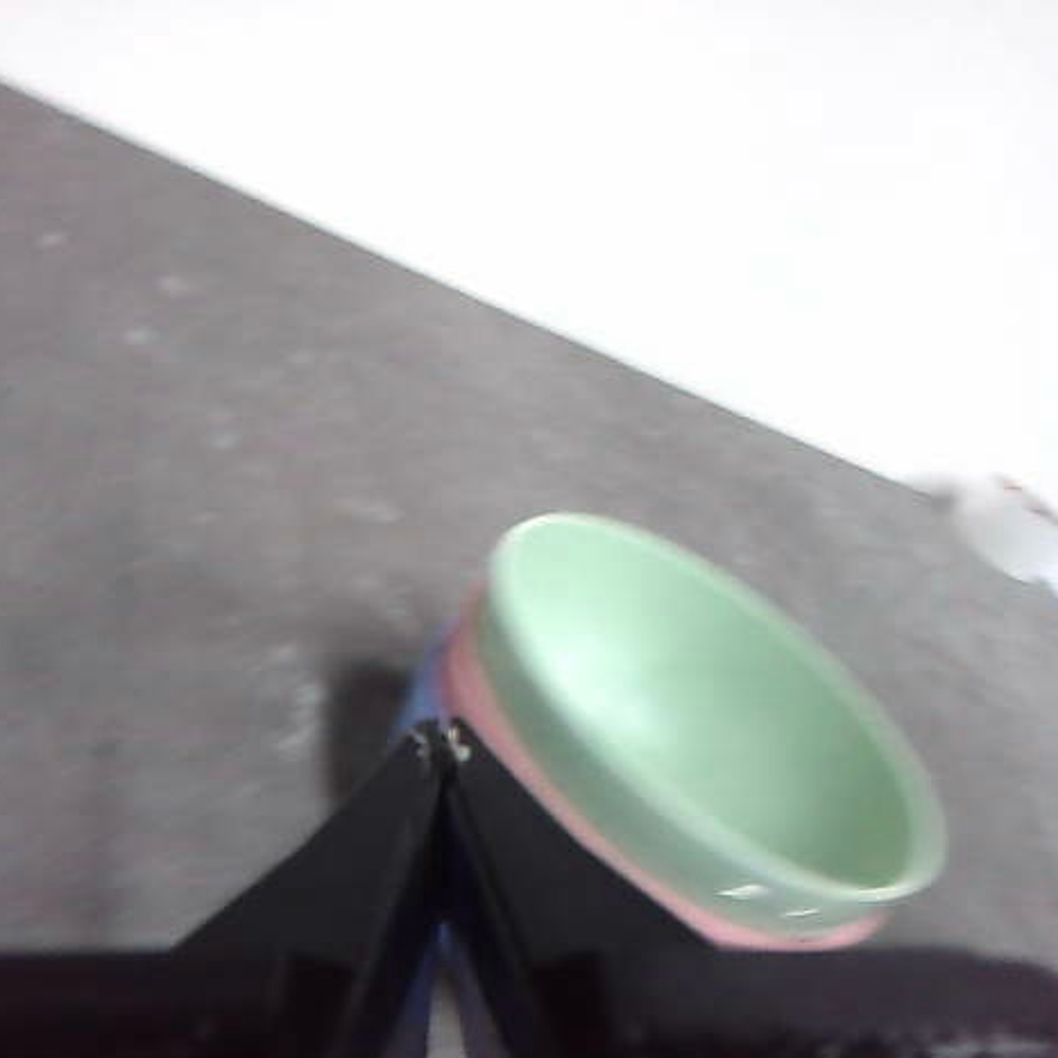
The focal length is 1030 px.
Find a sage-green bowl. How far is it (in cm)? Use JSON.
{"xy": [687, 719], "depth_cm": 36.8}
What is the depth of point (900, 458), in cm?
108.4
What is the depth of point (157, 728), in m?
0.336
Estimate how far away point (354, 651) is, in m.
0.419
